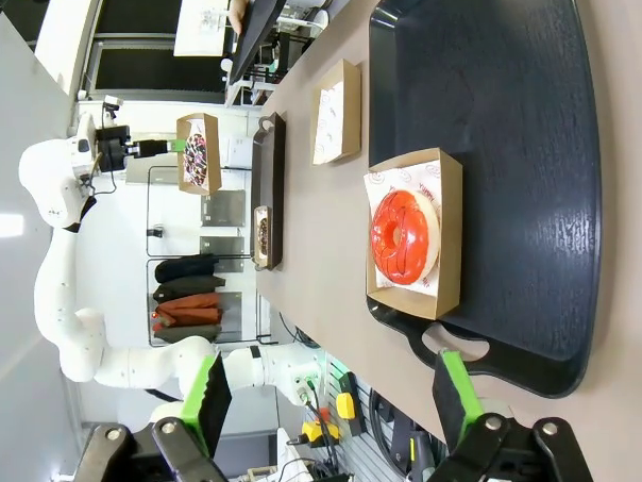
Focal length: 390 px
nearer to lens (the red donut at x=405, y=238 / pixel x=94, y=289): the red donut at x=405, y=238
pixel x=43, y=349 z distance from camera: 297 centimeters
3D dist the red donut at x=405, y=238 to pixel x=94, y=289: 439 centimeters
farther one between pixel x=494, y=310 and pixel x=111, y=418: pixel x=111, y=418
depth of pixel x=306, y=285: 75 centimeters
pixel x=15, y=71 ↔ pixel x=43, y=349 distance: 256 centimeters
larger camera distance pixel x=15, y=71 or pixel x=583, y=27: pixel x=15, y=71
